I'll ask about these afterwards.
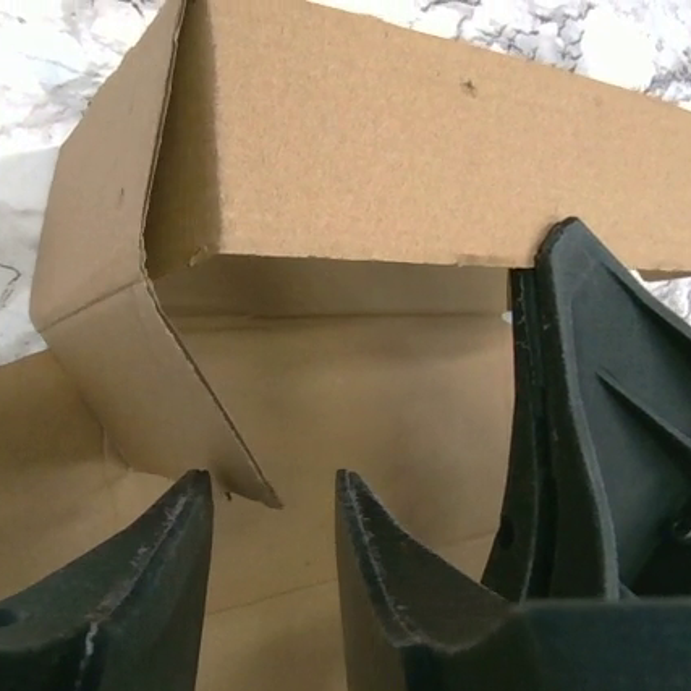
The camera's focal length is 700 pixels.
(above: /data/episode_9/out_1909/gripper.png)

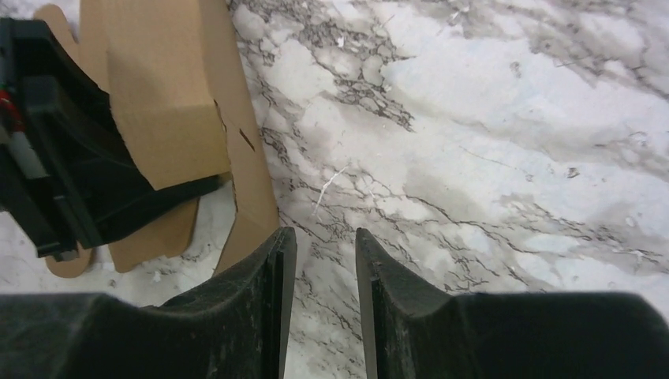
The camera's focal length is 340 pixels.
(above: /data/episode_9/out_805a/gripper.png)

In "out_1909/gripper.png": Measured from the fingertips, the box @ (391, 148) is 7 centimeters away.
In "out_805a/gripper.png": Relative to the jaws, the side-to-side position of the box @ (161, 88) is 8 centimeters left.
